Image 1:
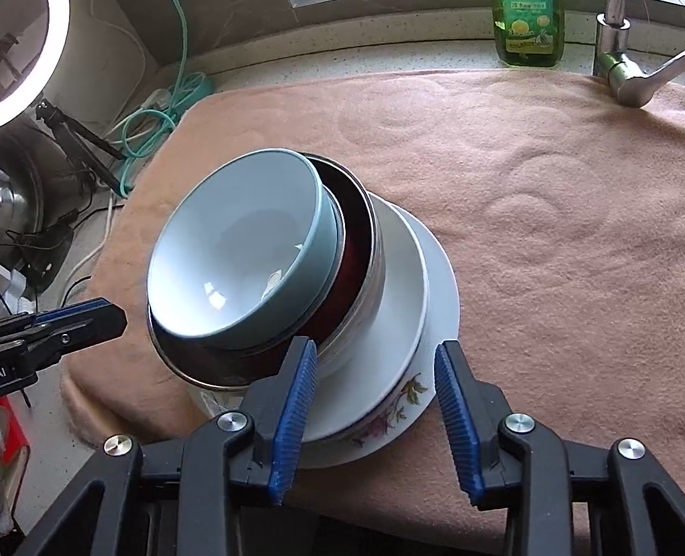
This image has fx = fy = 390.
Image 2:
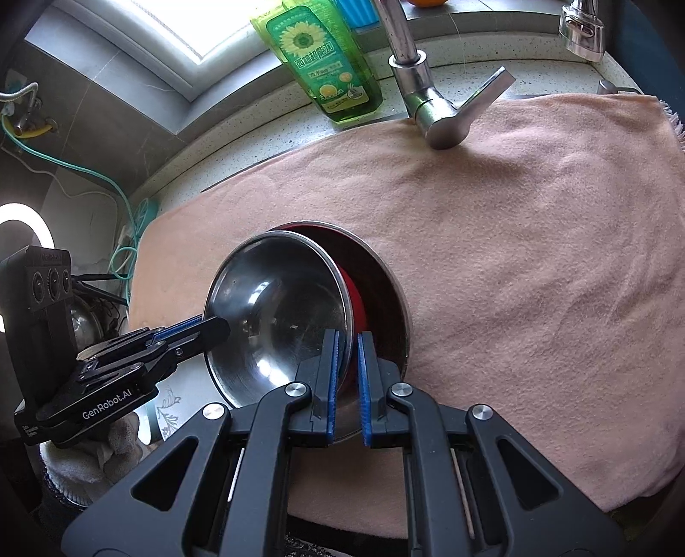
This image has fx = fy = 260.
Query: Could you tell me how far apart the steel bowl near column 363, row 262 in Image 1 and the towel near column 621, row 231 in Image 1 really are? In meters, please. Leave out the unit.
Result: 0.207
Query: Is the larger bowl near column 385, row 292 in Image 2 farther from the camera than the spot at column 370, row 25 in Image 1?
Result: no
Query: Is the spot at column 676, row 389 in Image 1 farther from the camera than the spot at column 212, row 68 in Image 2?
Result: no
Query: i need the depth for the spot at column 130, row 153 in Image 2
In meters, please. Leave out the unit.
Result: 0.407
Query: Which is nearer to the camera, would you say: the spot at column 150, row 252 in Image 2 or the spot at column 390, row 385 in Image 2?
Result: spot at column 390, row 385 in Image 2
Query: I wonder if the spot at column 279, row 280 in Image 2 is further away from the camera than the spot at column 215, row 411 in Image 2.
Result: yes
